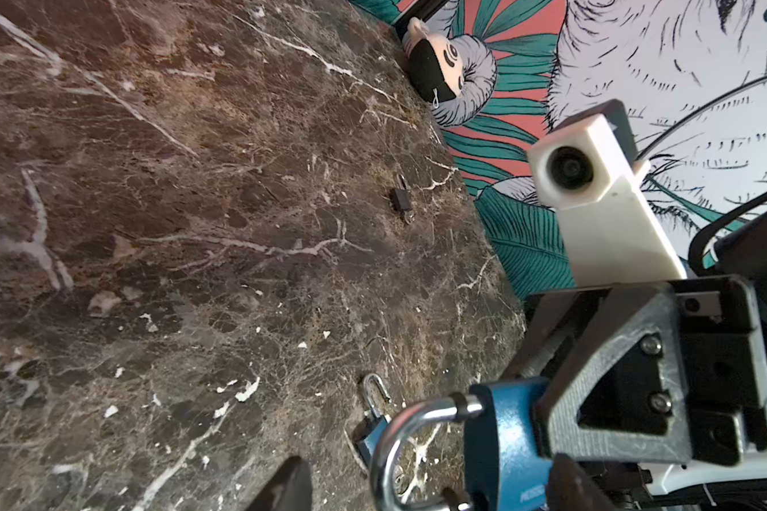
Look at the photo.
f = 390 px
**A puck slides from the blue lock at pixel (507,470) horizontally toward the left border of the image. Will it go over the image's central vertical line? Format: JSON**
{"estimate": "yes"}

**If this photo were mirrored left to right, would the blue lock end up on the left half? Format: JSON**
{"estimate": "yes"}

